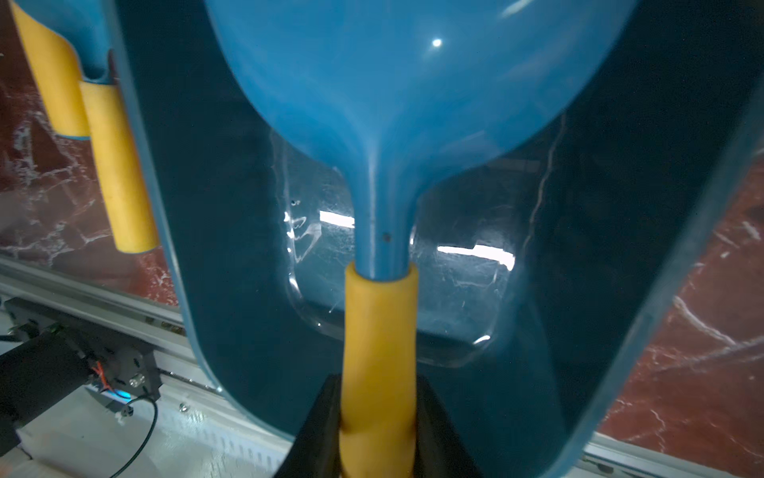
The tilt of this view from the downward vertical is 26 degrees.
